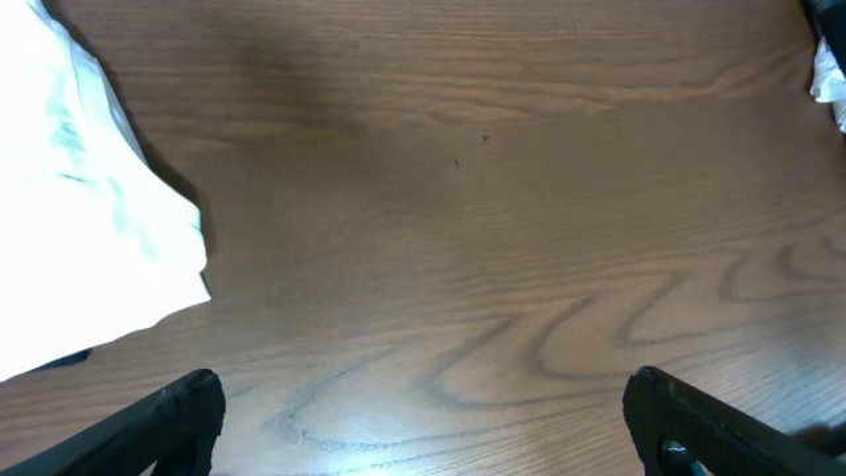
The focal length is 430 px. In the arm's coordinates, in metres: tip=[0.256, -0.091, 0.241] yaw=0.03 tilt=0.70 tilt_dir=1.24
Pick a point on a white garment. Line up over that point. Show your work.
White garment: pixel (103, 250)
Where the gripper would land: (330, 340)
Error right in the image ≈ -0.141 m
Error up in the image ≈ 0.055 m
Image right, in the arm's axes = (cos(yaw), sin(yaw)) = (cos(0.03), sin(0.03)) = (1.000, 0.030)
Image up, in the arm's axes = (-sin(yaw), cos(yaw)) = (-0.030, 1.000)
Move = error right × image right + error up × image up = -0.141 × (1.000, 0.030) + 0.055 × (-0.030, 1.000) = (-0.143, 0.051) m
Goal = tip + move = (0.256, -0.091) + (-0.143, 0.051) = (0.113, -0.040) m
Distance to move = √((-0.143)² + 0.051²) = 0.152 m
Lined up already (within 0.02 m)? 0.152 ≥ 0.02, so no
